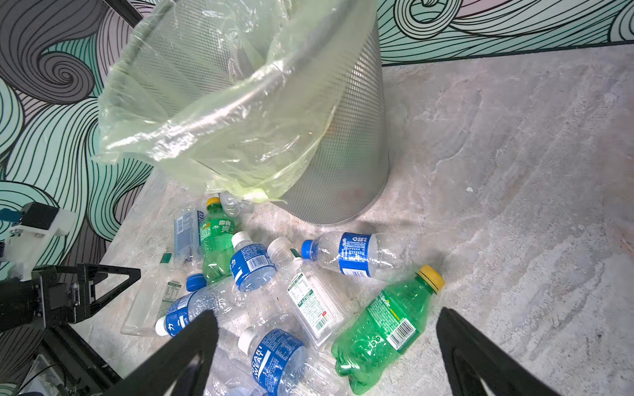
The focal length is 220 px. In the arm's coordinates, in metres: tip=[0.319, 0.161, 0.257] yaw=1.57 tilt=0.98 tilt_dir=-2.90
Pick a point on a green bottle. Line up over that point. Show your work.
Green bottle: at (387, 329)
Spot straight below the gripper: (379, 317)
Error right in the image ≈ 0.008 m
Error up in the image ≈ -0.011 m
Image right, in the arm's axes = (cos(yaw), sin(yaw)) = (cos(1.57), sin(1.57)) = (0.001, 1.000)
Image up, in the arm's axes = (-sin(yaw), cos(yaw)) = (-1.000, 0.001)
Move = error right × image right + error up × image up = 0.008 × (0.001, 1.000) + (-0.011) × (-1.000, 0.001) = (0.011, 0.008) m
Target = tip + move = (0.319, 0.161) + (0.011, 0.008) = (0.330, 0.169) m
Length of the move = √(0.011² + 0.008²) = 0.014 m
Lined up already (within 0.02 m)? 0.014 < 0.02, so yes
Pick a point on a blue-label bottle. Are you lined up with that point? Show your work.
Blue-label bottle: at (274, 360)
Spot straight below the gripper: (379, 317)
Error right in the image ≈ -0.134 m
Error up in the image ≈ -0.044 m
Image right, in the arm's axes = (cos(yaw), sin(yaw)) = (cos(1.57), sin(1.57)) = (0.001, 1.000)
Image up, in the arm's axes = (-sin(yaw), cos(yaw)) = (-1.000, 0.001)
Move = error right × image right + error up × image up = -0.134 × (0.001, 1.000) + (-0.044) × (-1.000, 0.001) = (0.044, -0.134) m
Target = tip + move = (0.319, 0.161) + (0.044, -0.134) = (0.363, 0.027) m
Length of the move = √(0.044² + (-0.134)²) = 0.141 m
Lined up (within 0.02 m)? 0.141 ≥ 0.02, so no
